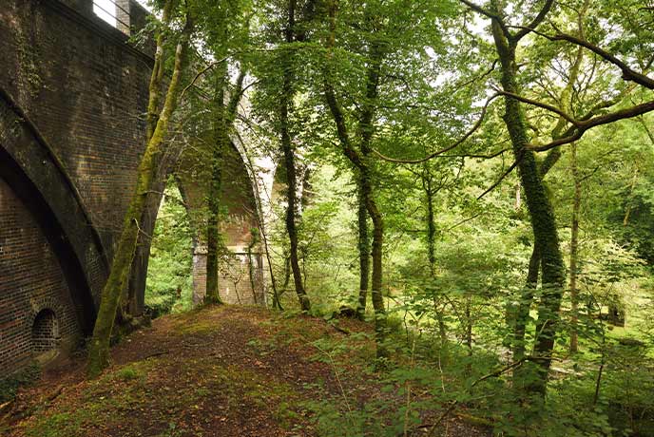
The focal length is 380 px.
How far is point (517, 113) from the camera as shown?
536 centimetres

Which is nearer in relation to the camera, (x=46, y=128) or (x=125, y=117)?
(x=46, y=128)

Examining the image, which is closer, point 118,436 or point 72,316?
point 118,436

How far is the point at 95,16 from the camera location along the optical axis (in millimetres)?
7020

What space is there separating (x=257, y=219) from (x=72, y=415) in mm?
6141

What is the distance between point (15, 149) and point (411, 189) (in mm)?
7109

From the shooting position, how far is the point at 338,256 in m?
12.7

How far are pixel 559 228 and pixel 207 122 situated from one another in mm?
10345

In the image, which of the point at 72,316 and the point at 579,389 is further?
the point at 72,316

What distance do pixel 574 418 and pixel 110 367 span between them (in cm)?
609

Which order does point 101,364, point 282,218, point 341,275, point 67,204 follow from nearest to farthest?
point 101,364 < point 67,204 < point 282,218 < point 341,275

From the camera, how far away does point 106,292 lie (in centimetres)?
553

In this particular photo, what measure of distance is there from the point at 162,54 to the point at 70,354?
5683 mm

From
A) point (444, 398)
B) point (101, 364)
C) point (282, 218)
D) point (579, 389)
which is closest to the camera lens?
point (444, 398)

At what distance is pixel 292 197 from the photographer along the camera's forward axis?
8.33m

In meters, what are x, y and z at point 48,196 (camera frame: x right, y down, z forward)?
(-4.66, -0.37, 6.44)

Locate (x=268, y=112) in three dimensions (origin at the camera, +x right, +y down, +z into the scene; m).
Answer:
(-1.26, -2.29, 8.30)

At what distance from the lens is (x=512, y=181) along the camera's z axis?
427 inches

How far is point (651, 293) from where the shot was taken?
9.66 meters

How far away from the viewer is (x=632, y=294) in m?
10.3

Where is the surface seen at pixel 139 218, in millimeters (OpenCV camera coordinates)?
(-2824, 7, 5777)

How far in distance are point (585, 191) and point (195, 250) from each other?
37.5 ft

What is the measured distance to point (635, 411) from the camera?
5.80 metres
